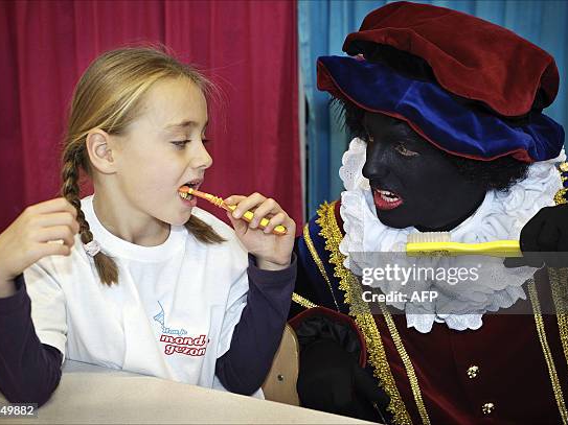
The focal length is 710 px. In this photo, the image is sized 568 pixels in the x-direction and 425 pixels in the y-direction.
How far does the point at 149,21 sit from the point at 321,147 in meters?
0.71

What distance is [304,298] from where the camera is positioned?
4.63 feet

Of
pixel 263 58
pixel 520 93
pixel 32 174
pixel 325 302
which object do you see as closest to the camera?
pixel 520 93

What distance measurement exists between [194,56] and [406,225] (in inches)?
44.2

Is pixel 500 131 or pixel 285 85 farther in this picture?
pixel 285 85

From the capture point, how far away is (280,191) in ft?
6.83

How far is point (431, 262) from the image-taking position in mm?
1265

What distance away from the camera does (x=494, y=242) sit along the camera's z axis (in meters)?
1.06

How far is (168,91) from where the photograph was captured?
123cm

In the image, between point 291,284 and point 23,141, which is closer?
point 291,284

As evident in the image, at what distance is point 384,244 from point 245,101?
36.9 inches

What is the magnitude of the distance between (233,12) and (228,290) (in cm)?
107

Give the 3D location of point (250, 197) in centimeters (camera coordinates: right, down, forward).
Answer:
(-6, -2, 119)

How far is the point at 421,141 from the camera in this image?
122 cm

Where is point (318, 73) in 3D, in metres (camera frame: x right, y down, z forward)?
(0.07, -0.26, 1.33)

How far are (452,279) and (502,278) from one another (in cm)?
9

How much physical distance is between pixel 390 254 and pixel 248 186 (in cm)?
92

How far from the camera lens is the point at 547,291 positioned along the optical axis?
1251 mm

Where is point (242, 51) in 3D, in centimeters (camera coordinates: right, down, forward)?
(-12, -47, 208)

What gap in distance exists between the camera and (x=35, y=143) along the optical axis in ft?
7.86

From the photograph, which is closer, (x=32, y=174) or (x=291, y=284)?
(x=291, y=284)

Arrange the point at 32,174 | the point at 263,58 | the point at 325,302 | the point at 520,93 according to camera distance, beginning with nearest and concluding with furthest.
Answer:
the point at 520,93
the point at 325,302
the point at 263,58
the point at 32,174

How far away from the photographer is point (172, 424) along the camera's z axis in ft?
2.78
